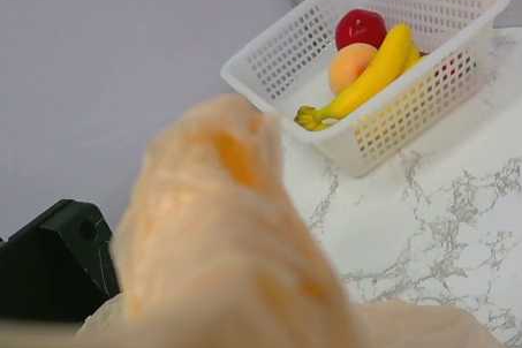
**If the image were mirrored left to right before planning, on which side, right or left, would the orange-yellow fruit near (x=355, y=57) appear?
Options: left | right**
left

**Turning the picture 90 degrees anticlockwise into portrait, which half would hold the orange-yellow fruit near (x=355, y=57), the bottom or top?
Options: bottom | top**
top

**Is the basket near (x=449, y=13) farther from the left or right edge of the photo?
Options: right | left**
left

